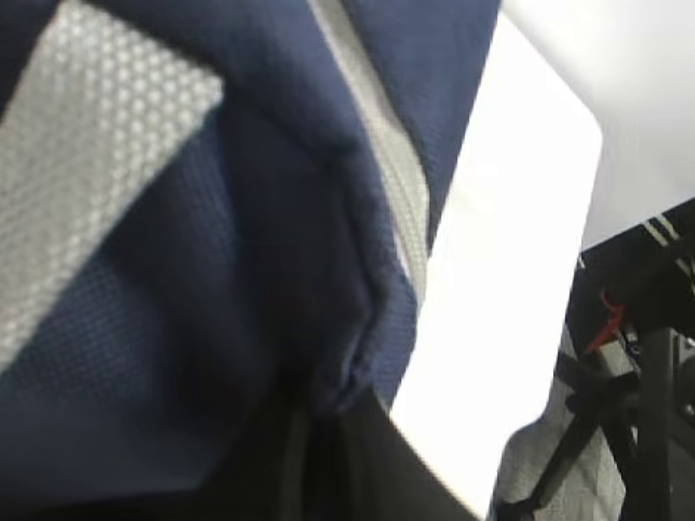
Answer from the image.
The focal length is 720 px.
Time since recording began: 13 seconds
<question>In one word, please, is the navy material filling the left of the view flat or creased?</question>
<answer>Creased</answer>
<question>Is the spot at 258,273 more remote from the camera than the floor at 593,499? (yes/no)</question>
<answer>No.</answer>
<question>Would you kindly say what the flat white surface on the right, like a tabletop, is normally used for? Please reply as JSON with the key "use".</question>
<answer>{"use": "placing things on"}</answer>
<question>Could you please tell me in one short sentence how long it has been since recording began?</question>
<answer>It has been 13 seconds since recording began.</answer>
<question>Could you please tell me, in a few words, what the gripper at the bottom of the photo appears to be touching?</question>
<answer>Dark blue fabric</answer>
